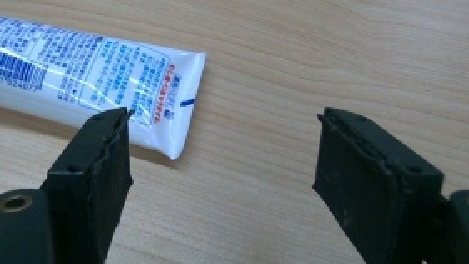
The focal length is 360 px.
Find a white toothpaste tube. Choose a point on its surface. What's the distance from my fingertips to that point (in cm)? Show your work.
Where the fingertips would meet: at (221, 131), depth: about 11.2 cm
White toothpaste tube: at (57, 72), depth: about 15.4 cm
Ahead = object depth - fingertip depth = 15.4 - 11.2 = 4.2 cm
Right of the fingertips: about -6.6 cm
Down from the fingertips: about -2.2 cm
Distance = sqrt(ahead^2 + right^2 + down^2) = sqrt(4.2^2 + (-6.6)^2 + (-2.2)^2) = 8.1 cm
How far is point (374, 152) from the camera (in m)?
0.077
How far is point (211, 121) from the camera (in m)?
0.173
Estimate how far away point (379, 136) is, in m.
0.083
